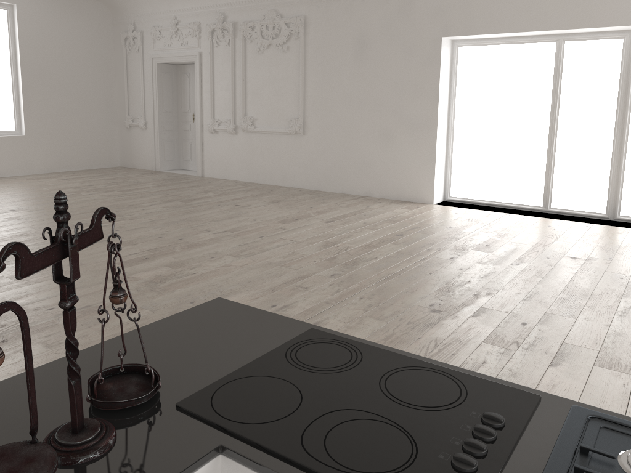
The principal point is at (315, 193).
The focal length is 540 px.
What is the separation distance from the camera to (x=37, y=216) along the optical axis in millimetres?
7317

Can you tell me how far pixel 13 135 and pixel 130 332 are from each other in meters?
11.4

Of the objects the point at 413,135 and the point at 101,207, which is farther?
the point at 413,135

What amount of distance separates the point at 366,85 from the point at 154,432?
847 centimetres

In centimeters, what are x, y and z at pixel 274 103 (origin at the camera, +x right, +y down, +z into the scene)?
(-78, -170, 1031)

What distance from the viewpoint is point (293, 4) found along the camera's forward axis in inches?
385

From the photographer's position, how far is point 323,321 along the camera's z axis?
3892mm

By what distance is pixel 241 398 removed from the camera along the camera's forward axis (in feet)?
3.87

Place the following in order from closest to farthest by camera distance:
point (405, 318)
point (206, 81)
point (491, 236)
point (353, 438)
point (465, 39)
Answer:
point (353, 438)
point (405, 318)
point (491, 236)
point (465, 39)
point (206, 81)

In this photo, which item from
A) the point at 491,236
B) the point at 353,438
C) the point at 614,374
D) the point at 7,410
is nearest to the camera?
the point at 353,438

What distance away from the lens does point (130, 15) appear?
12335 millimetres

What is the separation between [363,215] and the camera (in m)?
7.75

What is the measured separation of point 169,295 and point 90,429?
11.3ft

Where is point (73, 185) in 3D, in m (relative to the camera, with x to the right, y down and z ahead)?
(-4.52, -0.15, 10.15)

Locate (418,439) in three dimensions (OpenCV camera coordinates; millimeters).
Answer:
(197, 473, 1044)

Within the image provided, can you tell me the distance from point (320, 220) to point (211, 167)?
4.81 metres

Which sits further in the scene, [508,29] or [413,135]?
[413,135]

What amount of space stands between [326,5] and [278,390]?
898 centimetres

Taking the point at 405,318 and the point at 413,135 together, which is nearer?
the point at 405,318

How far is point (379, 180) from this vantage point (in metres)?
9.21

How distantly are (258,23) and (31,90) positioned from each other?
5.08 m

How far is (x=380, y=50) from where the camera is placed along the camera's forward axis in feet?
29.3

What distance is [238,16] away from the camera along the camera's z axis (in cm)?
1056
